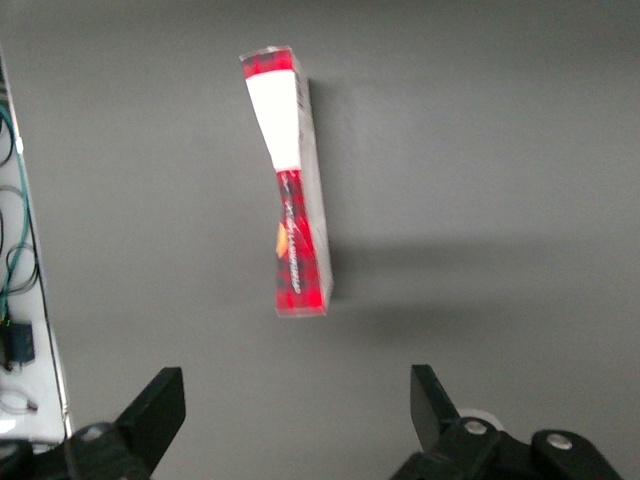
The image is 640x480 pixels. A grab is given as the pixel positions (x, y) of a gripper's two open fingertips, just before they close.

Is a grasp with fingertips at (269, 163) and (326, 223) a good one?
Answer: No

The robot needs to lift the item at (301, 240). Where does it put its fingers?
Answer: [[273, 189], [321, 182]]

